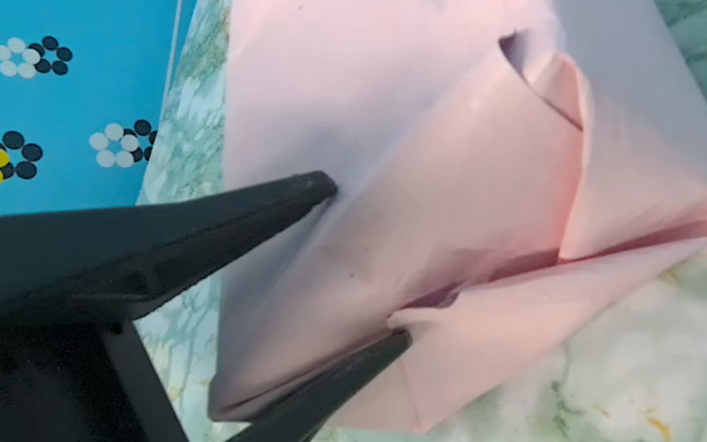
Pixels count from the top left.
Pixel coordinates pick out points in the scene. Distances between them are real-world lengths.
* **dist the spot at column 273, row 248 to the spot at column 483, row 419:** 8.6 cm
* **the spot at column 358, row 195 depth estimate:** 14.1 cm
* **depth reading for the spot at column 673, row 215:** 13.2 cm
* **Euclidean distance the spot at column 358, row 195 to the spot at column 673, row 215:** 7.4 cm
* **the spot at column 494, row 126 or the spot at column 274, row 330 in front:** the spot at column 494, row 126
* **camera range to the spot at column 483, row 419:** 19.6 cm
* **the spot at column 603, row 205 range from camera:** 12.2 cm
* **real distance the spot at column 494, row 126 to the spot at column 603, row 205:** 3.0 cm
